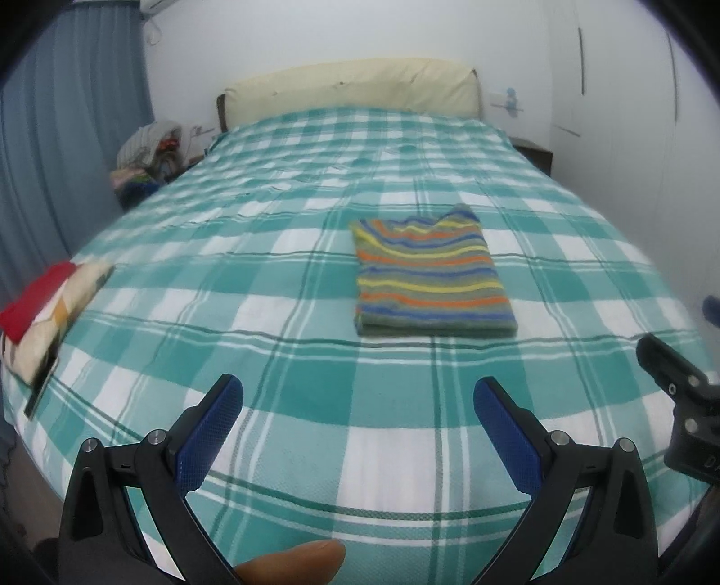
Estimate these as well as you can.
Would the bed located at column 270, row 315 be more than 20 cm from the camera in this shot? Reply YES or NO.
YES.

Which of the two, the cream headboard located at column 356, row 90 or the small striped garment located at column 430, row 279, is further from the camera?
The cream headboard sits farther back.

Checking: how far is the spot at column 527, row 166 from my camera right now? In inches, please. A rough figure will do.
Depth: 32 in.

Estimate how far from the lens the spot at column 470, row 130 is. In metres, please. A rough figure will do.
About 1.16 m.

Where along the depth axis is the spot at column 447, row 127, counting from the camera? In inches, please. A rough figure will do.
I'd say 47 in.

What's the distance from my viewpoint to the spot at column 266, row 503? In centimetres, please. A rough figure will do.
Roughly 17 cm from the viewpoint.

